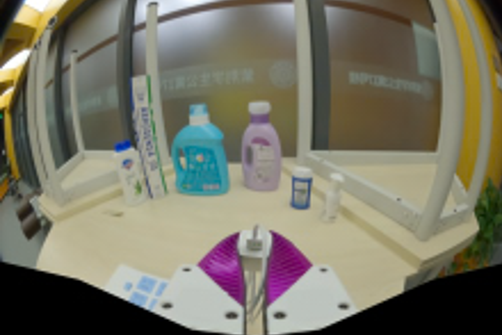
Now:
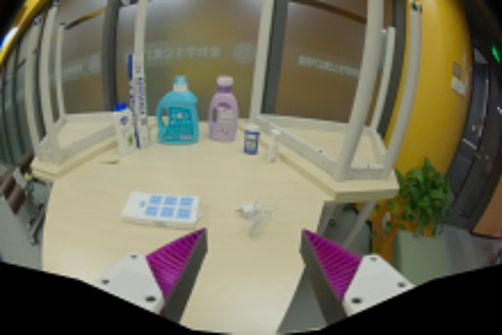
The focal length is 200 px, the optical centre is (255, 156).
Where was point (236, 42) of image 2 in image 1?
[271, 61]
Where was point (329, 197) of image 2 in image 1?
[413, 268]
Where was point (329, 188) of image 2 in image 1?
[413, 254]
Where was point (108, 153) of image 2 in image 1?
[114, 202]
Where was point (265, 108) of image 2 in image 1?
[316, 142]
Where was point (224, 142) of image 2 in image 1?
[264, 192]
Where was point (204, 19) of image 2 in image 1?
[229, 36]
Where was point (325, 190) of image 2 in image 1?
[406, 258]
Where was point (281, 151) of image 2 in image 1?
[344, 203]
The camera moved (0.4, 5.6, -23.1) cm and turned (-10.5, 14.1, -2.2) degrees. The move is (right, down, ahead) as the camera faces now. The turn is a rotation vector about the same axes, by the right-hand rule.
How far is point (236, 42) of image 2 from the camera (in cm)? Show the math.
Same point in image 1: (271, 61)
Lens distortion: too large to triangulate
Depth by eye ≈ 93.9 cm
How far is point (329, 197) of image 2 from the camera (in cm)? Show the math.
Same point in image 1: (413, 268)
Lens distortion: too large to triangulate
Depth by eye ≈ 60.5 cm
